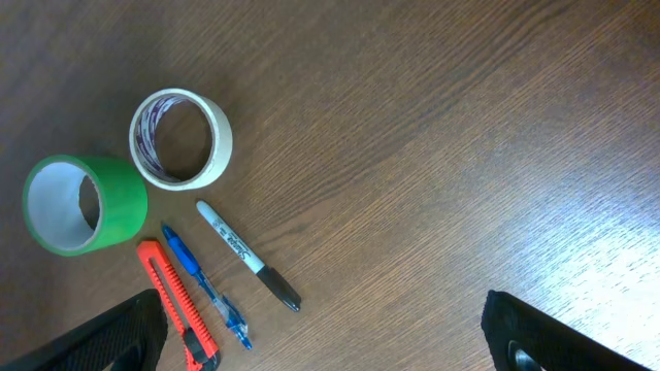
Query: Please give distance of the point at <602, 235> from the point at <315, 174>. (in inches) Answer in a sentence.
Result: It comes to 9.2 in.
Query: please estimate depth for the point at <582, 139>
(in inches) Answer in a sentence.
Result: The depth is 10.1 in.
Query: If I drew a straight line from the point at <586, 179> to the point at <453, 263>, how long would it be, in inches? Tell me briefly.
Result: Looks like 4.7 in.
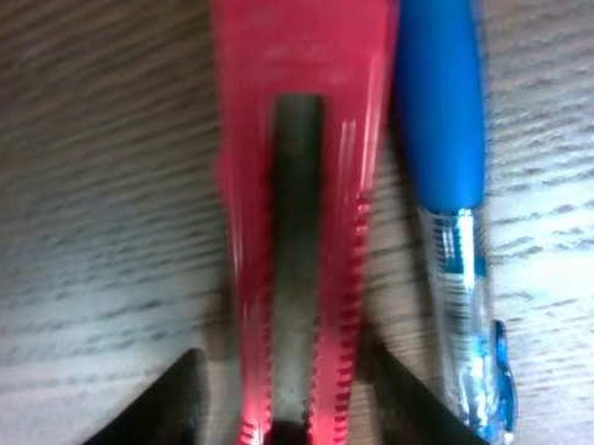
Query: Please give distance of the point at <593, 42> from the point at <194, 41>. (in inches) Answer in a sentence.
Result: It comes to 2.4 in.
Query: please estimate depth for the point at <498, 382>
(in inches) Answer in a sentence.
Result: The depth is 3.5 in.
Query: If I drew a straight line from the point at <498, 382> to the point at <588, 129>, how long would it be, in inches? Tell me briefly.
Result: Looks like 2.2 in.
